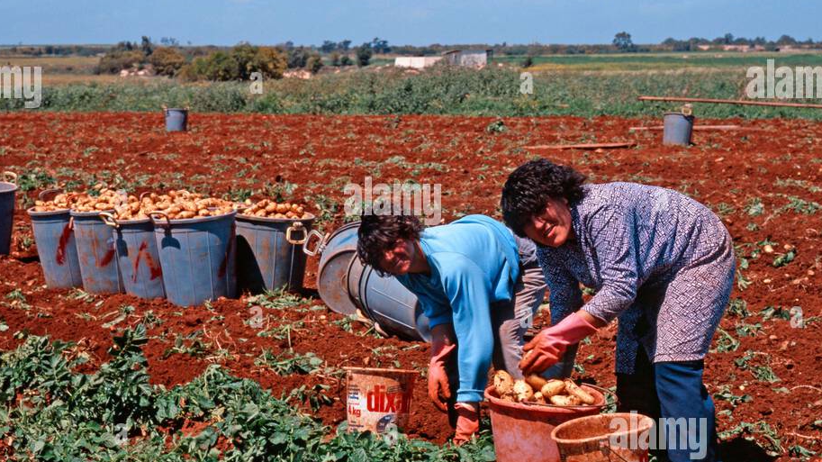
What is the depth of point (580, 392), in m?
4.309
